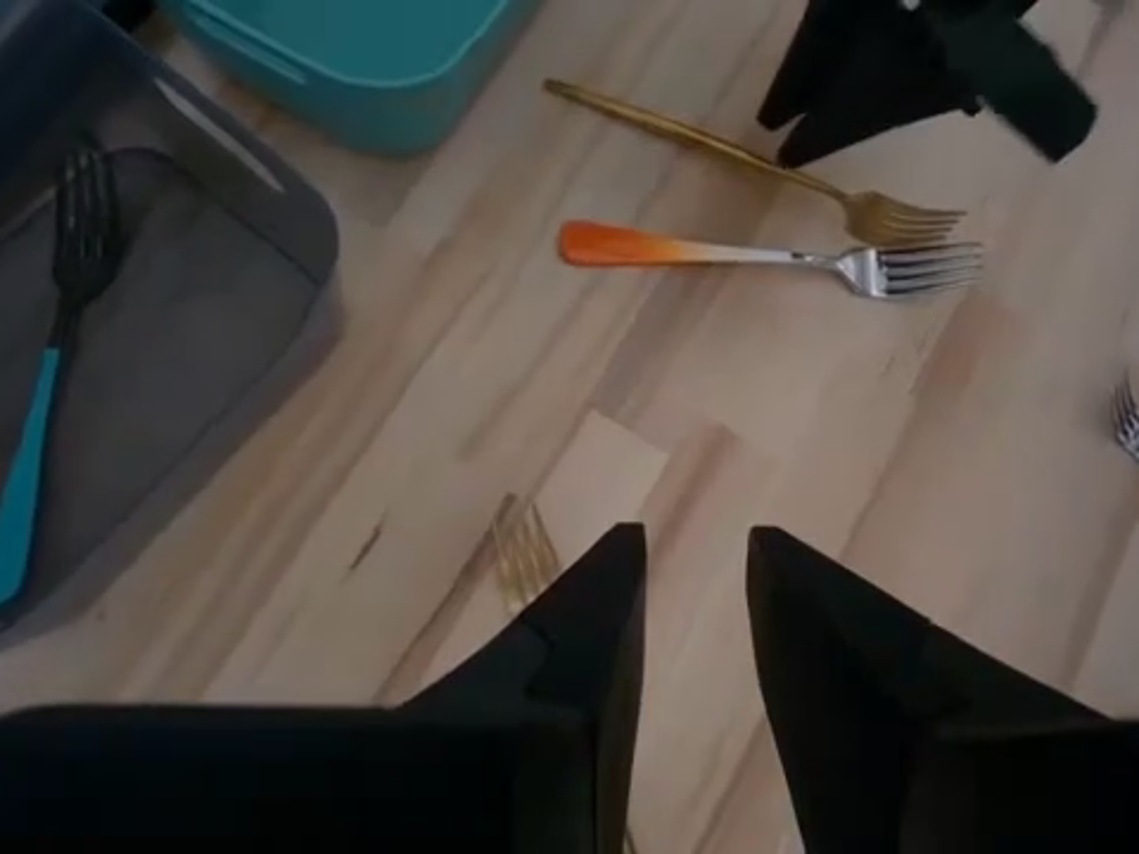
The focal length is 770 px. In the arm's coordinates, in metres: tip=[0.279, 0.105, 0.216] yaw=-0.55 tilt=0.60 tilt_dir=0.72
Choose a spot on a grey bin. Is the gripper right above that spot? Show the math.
Grey bin: pixel (8, 79)
Where the gripper would land: (559, 594)
Error right in the image ≈ -0.200 m
Error up in the image ≈ 0.173 m
Image right, in the arm's axes = (cos(yaw), sin(yaw)) = (cos(-0.55), sin(-0.55)) = (0.853, -0.523)
Image up, in the arm's axes = (-sin(yaw), cos(yaw)) = (0.523, 0.853)
Move = error right × image right + error up × image up = -0.200 × (0.853, -0.523) + 0.173 × (0.523, 0.853) = (-0.080, 0.252) m
Goal = tip + move = (0.279, 0.105) + (-0.080, 0.252) = (0.199, 0.357) m
Length of the move = √((-0.080)² + 0.252²) = 0.264 m
Lined up (within 0.02 m)? 0.264 ≥ 0.02, so no
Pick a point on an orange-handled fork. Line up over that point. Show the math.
Orange-handled fork: pixel (1137, 435)
Where the gripper would land: (559, 594)
Error right in the image ≈ 0.306 m
Error up in the image ≈ 0.081 m
Image right, in the arm's axes = (cos(yaw), sin(yaw)) = (cos(-0.55), sin(-0.55)) = (0.853, -0.523)
Image up, in the arm's axes = (-sin(yaw), cos(yaw)) = (0.523, 0.853)
Move = error right × image right + error up × image up = 0.306 × (0.853, -0.523) + 0.081 × (0.523, 0.853) = (0.303, -0.091) m
Goal = tip + move = (0.279, 0.105) + (0.303, -0.091) = (0.582, 0.014) m
Length of the move = √(0.303² + (-0.091)²) = 0.316 m
Lined up before the move (within 0.02 m)? 0.316 ≥ 0.02, so no
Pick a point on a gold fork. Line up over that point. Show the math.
Gold fork: pixel (888, 224)
Where the gripper would land: (559, 594)
Error right in the image ≈ 0.164 m
Error up in the image ≈ 0.184 m
Image right, in the arm's axes = (cos(yaw), sin(yaw)) = (cos(-0.55), sin(-0.55)) = (0.853, -0.523)
Image up, in the arm's axes = (-sin(yaw), cos(yaw)) = (0.523, 0.853)
Move = error right × image right + error up × image up = 0.164 × (0.853, -0.523) + 0.184 × (0.523, 0.853) = (0.236, 0.071) m
Goal = tip + move = (0.279, 0.105) + (0.236, 0.071) = (0.515, 0.176) m
Length of the move = √(0.236² + 0.071²) = 0.246 m
Lined up before the move (within 0.02 m)? 0.246 ≥ 0.02, so no
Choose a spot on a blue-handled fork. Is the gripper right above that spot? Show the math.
Blue-handled fork: pixel (88, 214)
Where the gripper would land: (559, 594)
Error right in the image ≈ -0.195 m
Error up in the image ≈ 0.149 m
Image right, in the arm's axes = (cos(yaw), sin(yaw)) = (cos(-0.55), sin(-0.55)) = (0.853, -0.523)
Image up, in the arm's axes = (-sin(yaw), cos(yaw)) = (0.523, 0.853)
Move = error right × image right + error up × image up = -0.195 × (0.853, -0.523) + 0.149 × (0.523, 0.853) = (-0.088, 0.229) m
Goal = tip + move = (0.279, 0.105) + (-0.088, 0.229) = (0.191, 0.334) m
Length of the move = √((-0.088)² + 0.229²) = 0.245 m
Lined up (within 0.02 m)? 0.245 ≥ 0.02, so no
